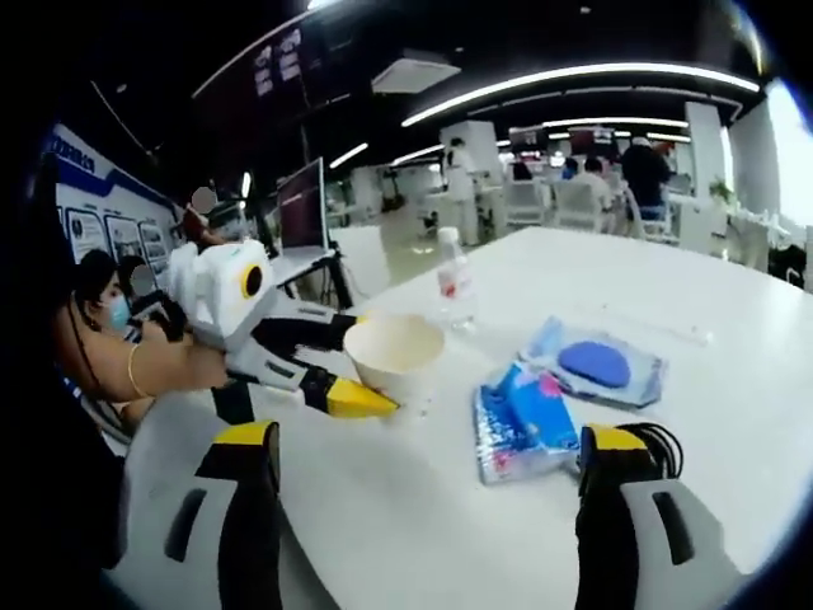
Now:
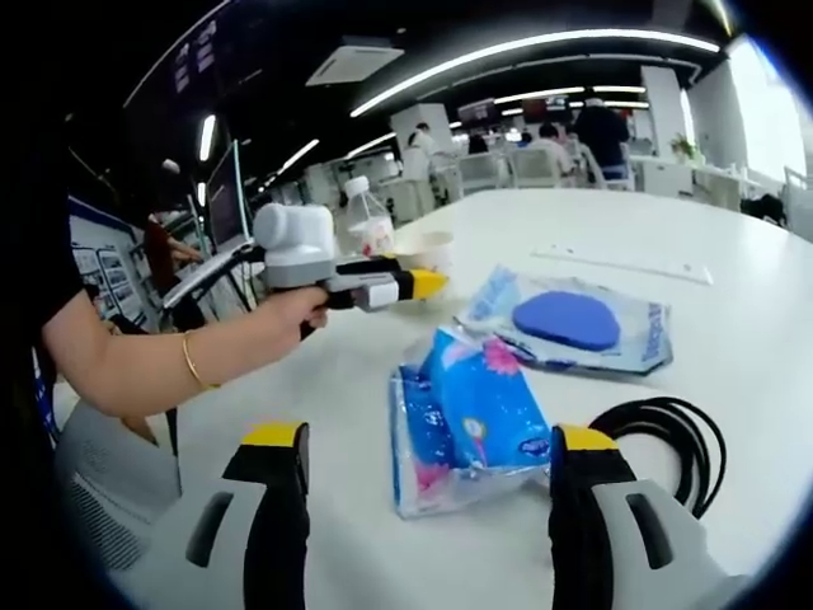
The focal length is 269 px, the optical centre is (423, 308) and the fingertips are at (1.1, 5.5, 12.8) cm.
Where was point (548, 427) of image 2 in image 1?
[577, 433]
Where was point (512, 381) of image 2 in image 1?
[556, 402]
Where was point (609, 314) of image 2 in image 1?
[625, 363]
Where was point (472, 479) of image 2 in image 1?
[537, 453]
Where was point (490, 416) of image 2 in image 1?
[543, 422]
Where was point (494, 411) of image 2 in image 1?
[545, 419]
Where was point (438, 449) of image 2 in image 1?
[509, 440]
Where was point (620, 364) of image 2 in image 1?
[626, 398]
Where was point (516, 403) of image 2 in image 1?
[558, 416]
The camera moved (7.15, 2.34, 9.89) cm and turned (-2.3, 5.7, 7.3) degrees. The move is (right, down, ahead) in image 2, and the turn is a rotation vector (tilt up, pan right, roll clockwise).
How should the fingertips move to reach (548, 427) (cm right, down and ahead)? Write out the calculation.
In image 1: (577, 433)
Lens distortion: too large to triangulate
Estimated depth ≈ 15.3 cm
Right of the camera ≈ 8.3 cm
Down from the camera ≈ 7.9 cm
Offset = (right, down, depth) - fingertips = (8.3, 7.9, 15.3) - (1.1, 5.5, 12.8) = (7.2, 2.4, 2.5) cm
Would closing now pinch that exact spot? no
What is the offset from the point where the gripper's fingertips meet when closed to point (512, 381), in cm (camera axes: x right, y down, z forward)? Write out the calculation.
In image 1: (556, 402)
Lens distortion: too large to triangulate
Estimated depth ≈ 19.4 cm
Right of the camera ≈ 6.9 cm
Down from the camera ≈ 5.6 cm
Offset = (right, down, depth) - fingertips = (6.9, 5.6, 19.4) - (1.1, 5.5, 12.8) = (5.8, 0.1, 6.6) cm
Would closing now pinch that exact spot? no
